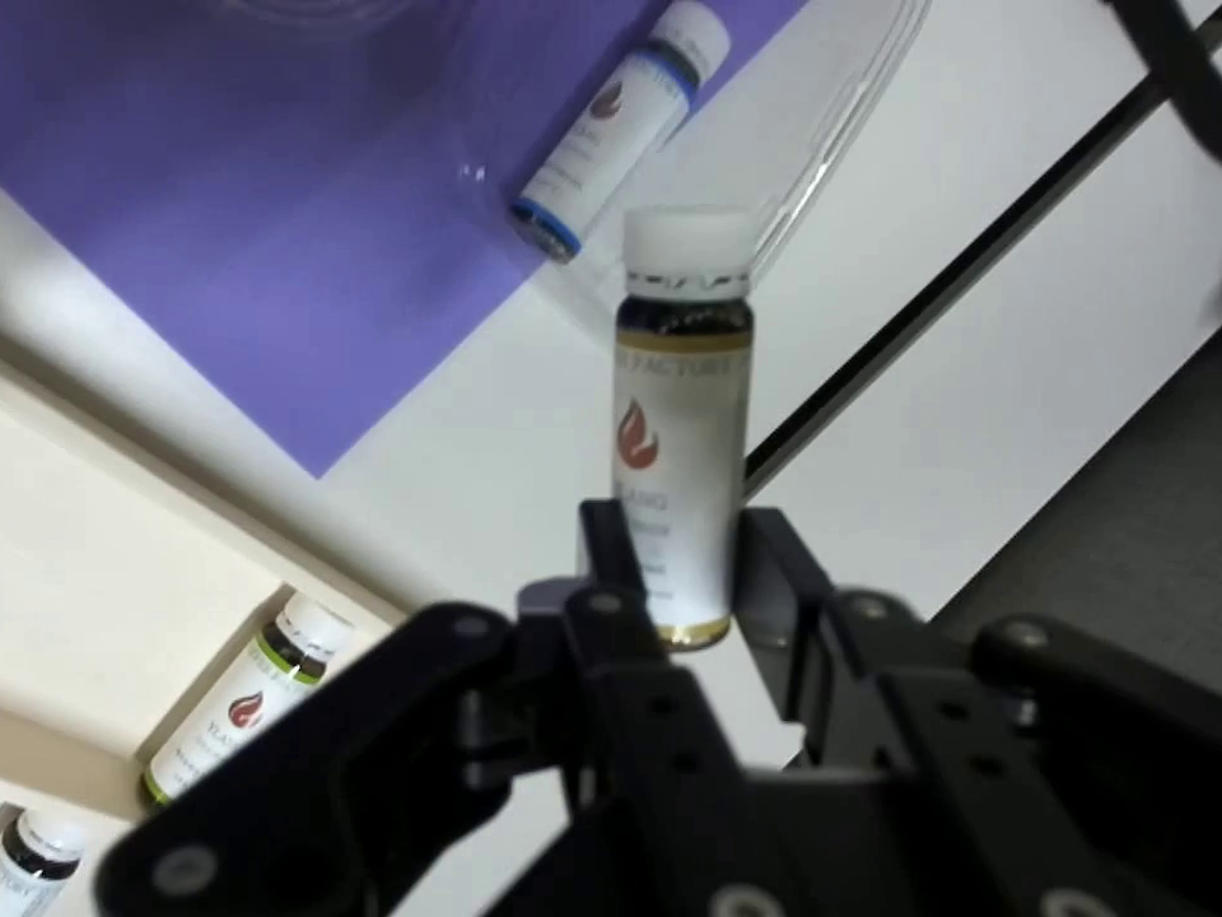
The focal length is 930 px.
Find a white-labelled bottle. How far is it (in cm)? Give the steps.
Pixel: (273, 676)
Edge pixels: (153, 797), (331, 613)
Span in the image = √((331 - 153)² + (797 - 613)²) = 256 px
Real span ≈ 7.6 cm
Distance = focal length × real span / span in the image = 930 × 7.6 / 256 = 27.6 cm
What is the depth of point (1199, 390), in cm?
49.8
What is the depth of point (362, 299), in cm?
26.8
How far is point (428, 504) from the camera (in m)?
0.307
